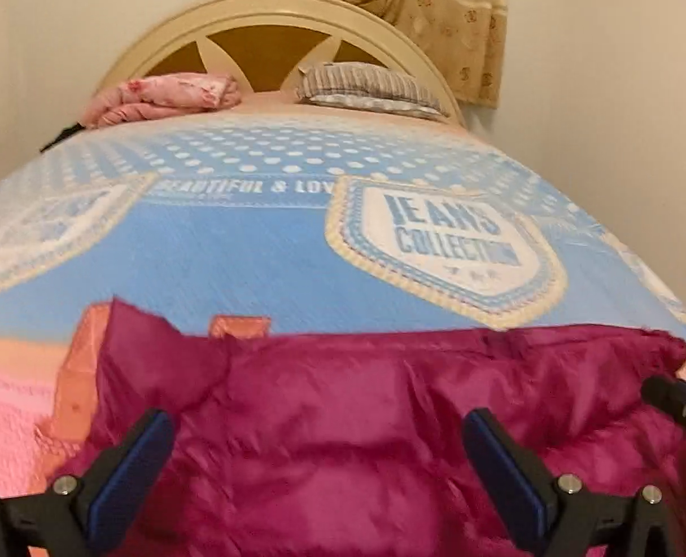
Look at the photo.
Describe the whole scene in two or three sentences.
A bed with a rounded cream and brown headboard stands against a pale wall, with a patterned curtain hanging behind it. The bed has a mostly blue printed cover, and some bedding lies at the headboard end. A shiny dark pink padded item lies at the near end, in front of the gripper's fingers.
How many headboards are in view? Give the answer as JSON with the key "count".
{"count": 1}
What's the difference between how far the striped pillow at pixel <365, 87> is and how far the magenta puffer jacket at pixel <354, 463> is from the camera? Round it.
approximately 108 centimeters
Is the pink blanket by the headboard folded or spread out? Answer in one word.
Folded
